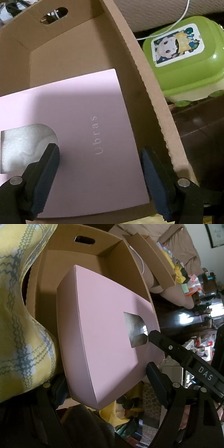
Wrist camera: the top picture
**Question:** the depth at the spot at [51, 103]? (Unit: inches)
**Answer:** around 5.6 in

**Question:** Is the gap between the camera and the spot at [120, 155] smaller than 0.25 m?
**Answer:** yes

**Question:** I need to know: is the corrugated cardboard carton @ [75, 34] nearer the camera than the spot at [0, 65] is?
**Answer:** no

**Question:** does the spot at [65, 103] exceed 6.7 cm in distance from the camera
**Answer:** yes

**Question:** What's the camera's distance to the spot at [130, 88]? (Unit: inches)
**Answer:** around 10.8 in

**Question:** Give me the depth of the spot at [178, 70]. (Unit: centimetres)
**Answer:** around 38.2 cm

